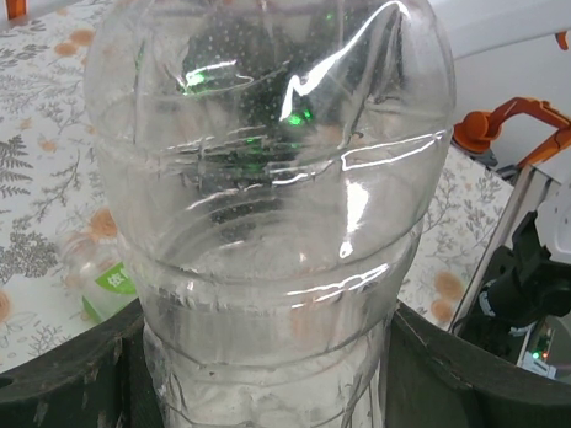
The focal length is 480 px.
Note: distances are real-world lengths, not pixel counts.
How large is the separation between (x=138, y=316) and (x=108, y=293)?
328 millimetres

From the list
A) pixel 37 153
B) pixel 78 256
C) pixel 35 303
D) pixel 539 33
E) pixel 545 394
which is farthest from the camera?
pixel 37 153

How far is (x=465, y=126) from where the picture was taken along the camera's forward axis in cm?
82.2

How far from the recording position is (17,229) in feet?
1.591

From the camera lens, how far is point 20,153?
0.543 meters

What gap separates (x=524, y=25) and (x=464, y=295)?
0.374 meters

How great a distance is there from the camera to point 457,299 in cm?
59.2

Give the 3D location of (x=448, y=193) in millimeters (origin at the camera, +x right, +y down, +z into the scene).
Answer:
(235, -29, 705)

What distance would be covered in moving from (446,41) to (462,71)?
1.673 ft

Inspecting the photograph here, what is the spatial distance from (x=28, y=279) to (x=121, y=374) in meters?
0.425

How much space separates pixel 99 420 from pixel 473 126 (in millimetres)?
831

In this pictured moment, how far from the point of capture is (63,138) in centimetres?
57.3

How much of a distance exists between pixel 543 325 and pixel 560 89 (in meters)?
0.345

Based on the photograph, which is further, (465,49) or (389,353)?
(465,49)

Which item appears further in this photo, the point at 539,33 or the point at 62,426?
the point at 539,33

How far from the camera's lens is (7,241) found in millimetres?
474

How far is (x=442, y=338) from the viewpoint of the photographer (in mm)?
98

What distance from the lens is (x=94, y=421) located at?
0.079m

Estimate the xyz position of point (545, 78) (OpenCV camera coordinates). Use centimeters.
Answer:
(37.7, -19.7, 71.5)

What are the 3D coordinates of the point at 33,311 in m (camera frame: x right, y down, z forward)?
(-0.237, 0.092, 0.440)

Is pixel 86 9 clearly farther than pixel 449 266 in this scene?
Yes

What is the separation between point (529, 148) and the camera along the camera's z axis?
0.787 metres

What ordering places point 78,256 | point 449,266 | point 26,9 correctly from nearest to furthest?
1. point 78,256
2. point 449,266
3. point 26,9
